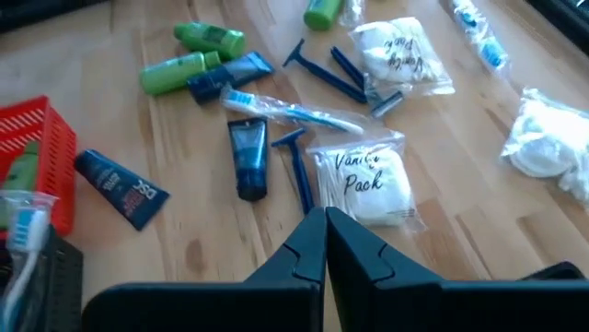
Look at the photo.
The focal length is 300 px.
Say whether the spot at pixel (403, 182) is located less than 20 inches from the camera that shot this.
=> Yes
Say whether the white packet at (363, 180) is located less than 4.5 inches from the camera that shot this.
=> No
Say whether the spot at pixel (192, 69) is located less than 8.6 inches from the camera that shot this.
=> No
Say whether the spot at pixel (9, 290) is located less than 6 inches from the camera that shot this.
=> No
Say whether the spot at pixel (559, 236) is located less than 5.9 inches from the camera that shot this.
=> No
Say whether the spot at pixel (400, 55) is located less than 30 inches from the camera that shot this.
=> Yes
